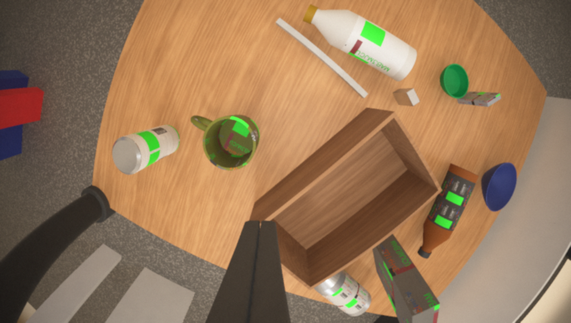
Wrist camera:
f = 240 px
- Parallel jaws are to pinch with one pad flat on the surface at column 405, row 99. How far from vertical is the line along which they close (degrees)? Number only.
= 89
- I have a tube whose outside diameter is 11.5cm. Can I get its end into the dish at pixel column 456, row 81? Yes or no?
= No
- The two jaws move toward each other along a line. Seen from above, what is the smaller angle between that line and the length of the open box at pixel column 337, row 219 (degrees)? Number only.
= 42
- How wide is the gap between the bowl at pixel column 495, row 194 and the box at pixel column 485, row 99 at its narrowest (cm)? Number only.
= 14.5
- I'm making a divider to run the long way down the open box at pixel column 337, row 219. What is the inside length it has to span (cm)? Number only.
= 24.8
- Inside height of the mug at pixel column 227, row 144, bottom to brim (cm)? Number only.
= 6.7
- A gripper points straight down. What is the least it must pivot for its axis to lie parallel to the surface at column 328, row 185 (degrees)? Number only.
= 90
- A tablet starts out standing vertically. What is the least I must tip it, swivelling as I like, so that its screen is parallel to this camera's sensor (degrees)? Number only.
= 75
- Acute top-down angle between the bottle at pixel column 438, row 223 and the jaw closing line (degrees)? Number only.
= 74
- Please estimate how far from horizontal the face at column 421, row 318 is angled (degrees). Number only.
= 0
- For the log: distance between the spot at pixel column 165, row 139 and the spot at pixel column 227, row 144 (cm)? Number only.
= 10.5
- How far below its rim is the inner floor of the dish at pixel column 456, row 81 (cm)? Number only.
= 1.9
